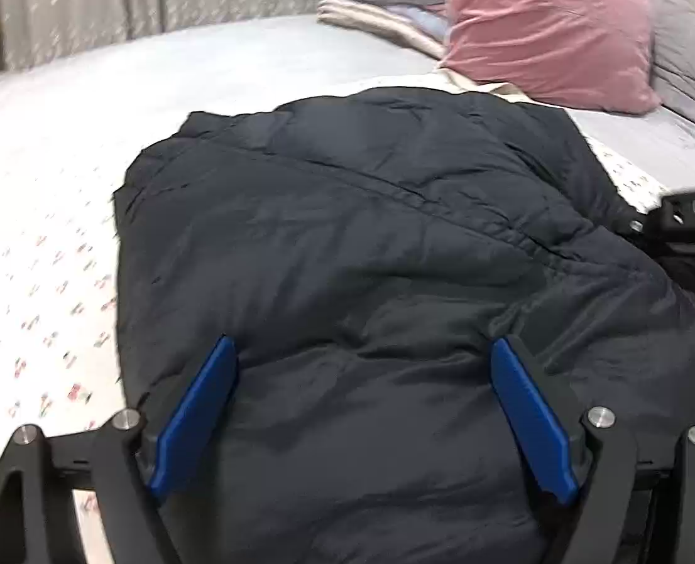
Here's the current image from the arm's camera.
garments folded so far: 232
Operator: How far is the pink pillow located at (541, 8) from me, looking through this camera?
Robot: 48.5 centimeters
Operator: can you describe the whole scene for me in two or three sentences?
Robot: a dark puffy garment is spread out on a pale sheet with a small floral print. gripper fingers with blue pads reach in from the bottom, and another dark gripper part shows at the right edge. cushions and folded fabric sit at the back, with a patterned curtain behind.
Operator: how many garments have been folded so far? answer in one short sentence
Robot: 232 garments have been folded so far.
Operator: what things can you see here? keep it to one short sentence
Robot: a dark puffy garment, a floral sheet, a pink pillow, some folded fabric, a patterned curtain and gripper fingers with blue pads.
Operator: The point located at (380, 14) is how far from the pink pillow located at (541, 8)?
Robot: 53.8 centimeters
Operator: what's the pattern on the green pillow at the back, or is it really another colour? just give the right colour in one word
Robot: pink
